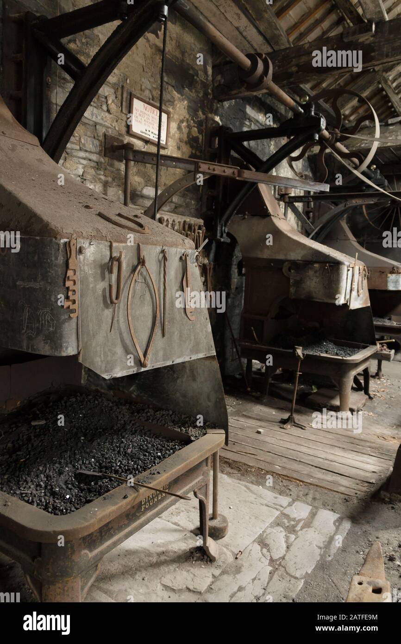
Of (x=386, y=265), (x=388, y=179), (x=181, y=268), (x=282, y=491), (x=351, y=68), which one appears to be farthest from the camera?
(x=388, y=179)

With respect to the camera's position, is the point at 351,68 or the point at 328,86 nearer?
the point at 351,68

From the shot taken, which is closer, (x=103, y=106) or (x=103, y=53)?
(x=103, y=53)

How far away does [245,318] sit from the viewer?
5578 mm

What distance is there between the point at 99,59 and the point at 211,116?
9.69ft

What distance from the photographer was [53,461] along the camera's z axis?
2.18 meters

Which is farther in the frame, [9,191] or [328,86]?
[328,86]

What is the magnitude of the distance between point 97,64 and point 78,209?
1360 millimetres

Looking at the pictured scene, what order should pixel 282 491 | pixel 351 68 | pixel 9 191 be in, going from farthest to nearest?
pixel 351 68 → pixel 282 491 → pixel 9 191

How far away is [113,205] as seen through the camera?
230cm

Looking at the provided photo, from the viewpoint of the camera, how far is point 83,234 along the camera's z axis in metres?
1.75

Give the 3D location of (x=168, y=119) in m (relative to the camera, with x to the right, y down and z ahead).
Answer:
(-0.35, -2.22, 4.71)

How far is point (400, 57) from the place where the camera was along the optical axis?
4.20 m

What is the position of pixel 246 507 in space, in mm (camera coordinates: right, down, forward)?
(332, 1346, 3127)

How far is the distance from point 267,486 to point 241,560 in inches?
36.7

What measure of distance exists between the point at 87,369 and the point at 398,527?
2.45m

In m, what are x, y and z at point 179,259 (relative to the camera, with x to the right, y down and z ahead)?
(-0.11, -0.33, 2.26)

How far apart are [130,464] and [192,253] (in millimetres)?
1150

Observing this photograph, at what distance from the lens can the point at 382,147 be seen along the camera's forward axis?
8.44 m

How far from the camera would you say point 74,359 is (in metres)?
3.09

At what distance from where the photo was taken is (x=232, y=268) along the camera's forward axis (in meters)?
6.22

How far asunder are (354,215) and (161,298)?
10.3 metres

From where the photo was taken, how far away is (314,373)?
17.1ft
